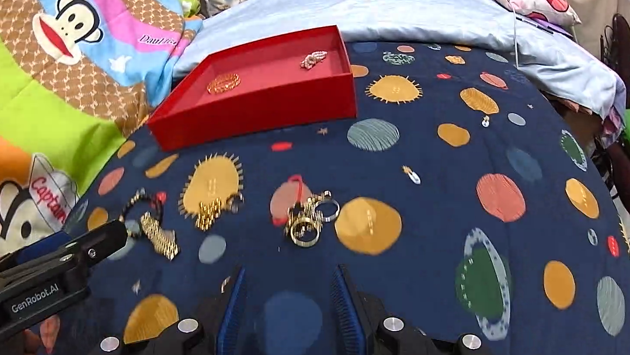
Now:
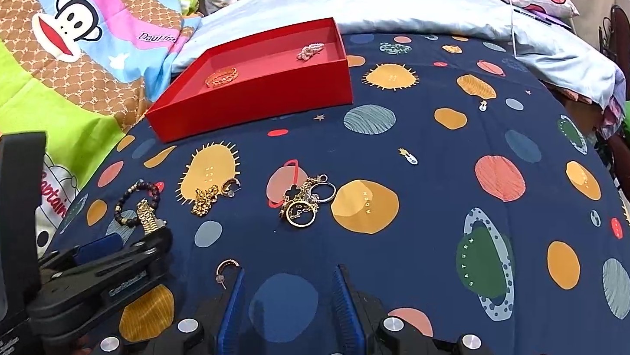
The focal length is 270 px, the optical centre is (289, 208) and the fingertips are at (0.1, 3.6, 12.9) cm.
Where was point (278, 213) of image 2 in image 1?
[282, 231]
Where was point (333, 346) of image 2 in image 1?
out of view
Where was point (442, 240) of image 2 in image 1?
[442, 261]
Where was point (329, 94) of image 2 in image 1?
[333, 107]
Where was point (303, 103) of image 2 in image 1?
[307, 115]
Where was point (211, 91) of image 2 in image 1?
[213, 100]
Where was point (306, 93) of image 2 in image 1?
[310, 105]
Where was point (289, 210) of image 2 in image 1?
[293, 228]
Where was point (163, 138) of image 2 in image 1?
[165, 147]
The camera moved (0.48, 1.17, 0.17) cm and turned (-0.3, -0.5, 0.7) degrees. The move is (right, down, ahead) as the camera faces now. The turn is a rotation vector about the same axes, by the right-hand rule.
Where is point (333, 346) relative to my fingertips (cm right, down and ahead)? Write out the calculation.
Match in image 1: out of view, so can't triangulate
Estimated depth ≈ 12.8 cm
Right of the camera ≈ 2.4 cm
Down from the camera ≈ 7.3 cm
From the fingertips = (right, down, depth) − fingertips = (2.4, 7.3, 12.8) − (0.1, 3.6, 12.9) = (2.3, 3.7, -0.1) cm
If I closed now, would that point be between the fingertips? no
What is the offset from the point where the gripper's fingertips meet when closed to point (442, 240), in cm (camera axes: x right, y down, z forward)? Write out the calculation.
Match in image 1: (442, 261)
Lens distortion: too large to triangulate
Estimated depth ≈ 14.7 cm
Right of the camera ≈ 9.5 cm
Down from the camera ≈ 2.0 cm
From the fingertips = (right, down, depth) − fingertips = (9.5, 2.0, 14.7) − (0.1, 3.6, 12.9) = (9.4, -1.6, 1.8) cm
If I closed now, would that point be between the fingertips? no
